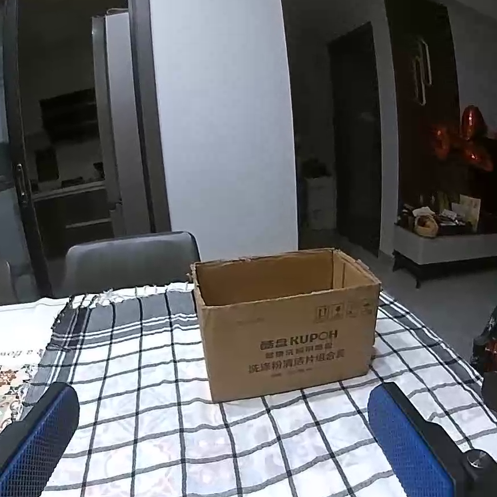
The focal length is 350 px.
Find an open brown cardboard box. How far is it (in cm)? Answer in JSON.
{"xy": [288, 323], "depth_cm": 41.9}
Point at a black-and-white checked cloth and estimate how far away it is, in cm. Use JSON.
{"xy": [199, 468], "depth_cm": 36.1}
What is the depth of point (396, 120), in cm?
222.5
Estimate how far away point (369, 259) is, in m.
2.902
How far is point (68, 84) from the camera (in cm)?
297.6
